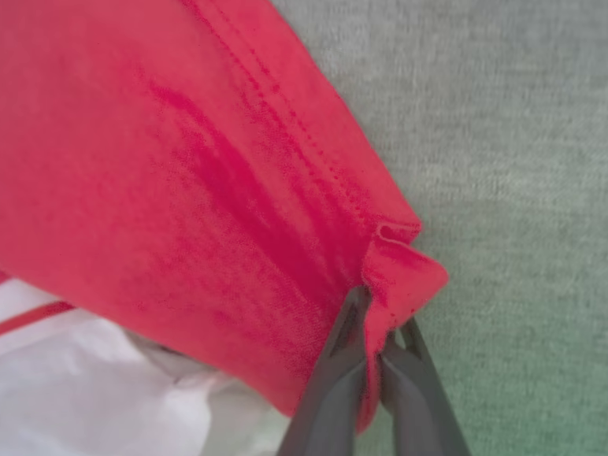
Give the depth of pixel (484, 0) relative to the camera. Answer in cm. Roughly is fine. I'd say 9 cm.
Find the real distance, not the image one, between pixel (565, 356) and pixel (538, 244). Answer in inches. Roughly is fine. Looks like 1 in.
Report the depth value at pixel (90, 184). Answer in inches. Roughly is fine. I'd estimate 5 in.
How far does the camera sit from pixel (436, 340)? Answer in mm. Its depth is about 95 mm.
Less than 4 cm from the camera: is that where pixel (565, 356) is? no
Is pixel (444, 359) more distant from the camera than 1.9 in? yes
